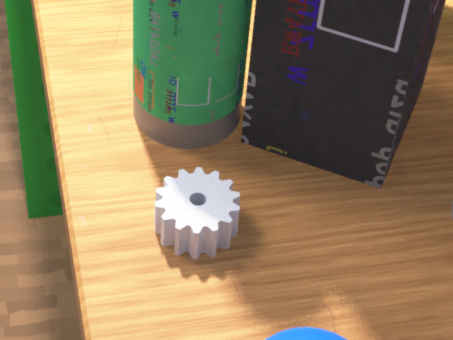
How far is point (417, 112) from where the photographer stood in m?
0.499

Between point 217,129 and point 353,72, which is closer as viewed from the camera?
point 353,72

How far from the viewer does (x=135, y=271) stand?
429 mm

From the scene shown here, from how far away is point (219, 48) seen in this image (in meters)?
0.435

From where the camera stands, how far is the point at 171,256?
435 mm

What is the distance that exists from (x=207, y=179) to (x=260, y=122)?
0.041m

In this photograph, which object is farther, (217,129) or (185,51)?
(217,129)

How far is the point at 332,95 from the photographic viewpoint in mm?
439

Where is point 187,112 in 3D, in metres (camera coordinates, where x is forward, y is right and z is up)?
(0.458, -0.016, 0.024)

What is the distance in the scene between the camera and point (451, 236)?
1.480 feet

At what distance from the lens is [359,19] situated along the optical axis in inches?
16.03

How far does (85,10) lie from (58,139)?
0.086 meters

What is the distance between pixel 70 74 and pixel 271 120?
10.1cm

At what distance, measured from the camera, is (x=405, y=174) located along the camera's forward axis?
0.473m

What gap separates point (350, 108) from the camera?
0.440 m

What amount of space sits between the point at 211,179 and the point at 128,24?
0.395 ft

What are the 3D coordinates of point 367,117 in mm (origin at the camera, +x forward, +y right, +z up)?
(440, 57, 21)

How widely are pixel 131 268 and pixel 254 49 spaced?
10.0 centimetres

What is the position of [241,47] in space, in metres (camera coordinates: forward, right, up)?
(0.446, 0.006, 0.050)
